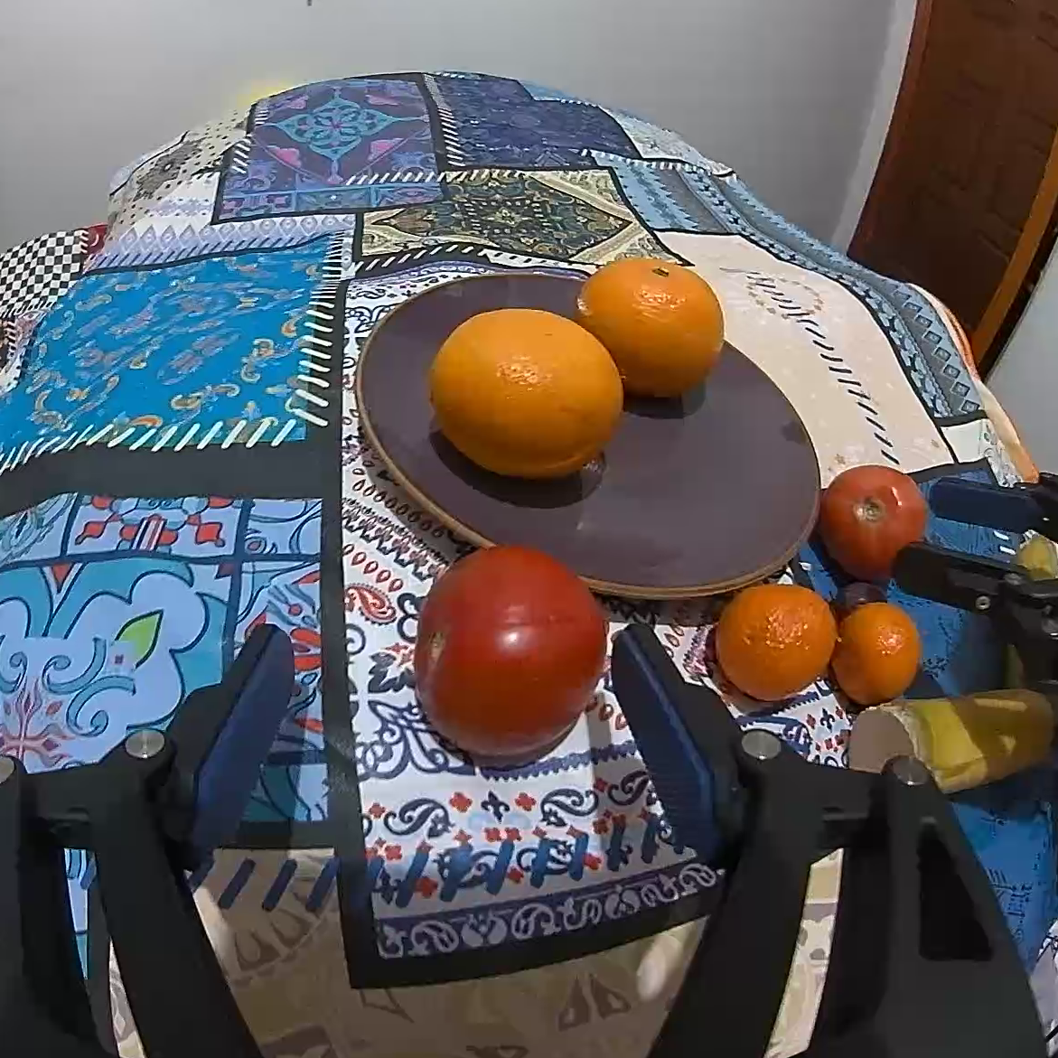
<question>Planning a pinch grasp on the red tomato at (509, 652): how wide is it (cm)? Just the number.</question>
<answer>4.3</answer>
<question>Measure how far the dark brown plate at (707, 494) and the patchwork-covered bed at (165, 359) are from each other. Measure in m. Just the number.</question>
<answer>0.248</answer>
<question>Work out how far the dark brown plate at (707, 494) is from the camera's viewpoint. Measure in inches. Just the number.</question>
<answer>7.8</answer>
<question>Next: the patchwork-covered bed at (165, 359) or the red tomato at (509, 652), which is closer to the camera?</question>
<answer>red tomato</answer>
